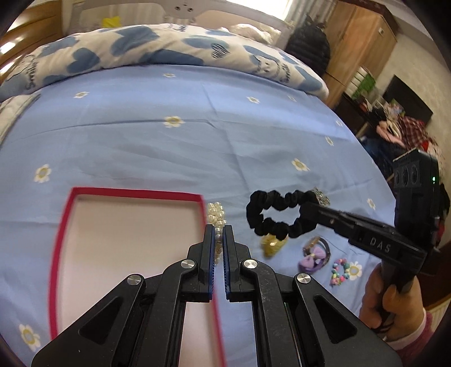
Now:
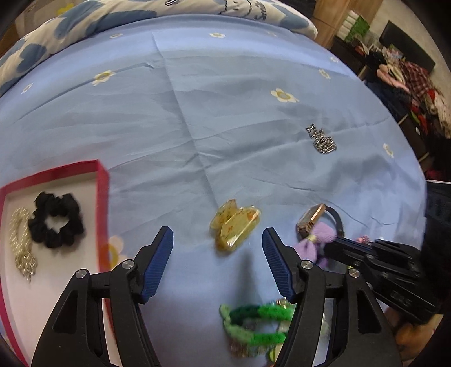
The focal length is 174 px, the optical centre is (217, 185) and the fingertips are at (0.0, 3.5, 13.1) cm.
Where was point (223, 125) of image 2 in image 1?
[265, 185]
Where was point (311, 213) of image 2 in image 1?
[311, 241]
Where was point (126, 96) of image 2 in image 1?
[200, 148]
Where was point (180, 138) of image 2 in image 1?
[242, 190]
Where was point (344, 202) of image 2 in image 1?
[332, 238]
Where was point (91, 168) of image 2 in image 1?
[192, 199]
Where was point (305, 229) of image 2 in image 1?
[308, 250]
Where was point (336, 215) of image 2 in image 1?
[325, 244]
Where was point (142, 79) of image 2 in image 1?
[209, 136]
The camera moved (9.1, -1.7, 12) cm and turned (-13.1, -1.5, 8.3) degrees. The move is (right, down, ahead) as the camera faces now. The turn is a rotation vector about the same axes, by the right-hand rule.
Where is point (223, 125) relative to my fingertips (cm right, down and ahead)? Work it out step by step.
Same point in image 1: (265, 185)
Lens distortion: small
With the camera's turn undone = (265, 185) rotated by (13.1, 1.5, -8.3) degrees = (268, 137)
Parallax in x = 268 - 223 = 45 px
Pixels from centre = 268 - 217 = 51 px
Depth = (focal length * move right - pixels from centre * move ahead) / parallax = (174 * 9.1 - 51 * 12) / 45 = (1583.4 - 612) / 45 = 971.4 / 45 = 21.6 cm
Right of the camera: about 0.8 cm
Down from the camera: about -7.8 cm
From the fingertips = (right, down, depth) - fingertips = (0.8, -7.8, 21.6) - (0.0, 3.5, 13.1) = (0.8, -11.3, 8.5) cm
Between the fingers? no
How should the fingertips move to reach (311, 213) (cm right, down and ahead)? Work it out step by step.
Same point in image 1: (311, 241)
Lens distortion: too large to triangulate
Estimated depth: about 16.1 cm
Right of the camera: about 9.8 cm
Down from the camera: about 2.9 cm
From the fingertips = (right, down, depth) - fingertips = (9.8, 2.9, 16.1) - (0.0, 3.5, 13.1) = (9.8, -0.6, 3.0) cm
Between the fingers? no
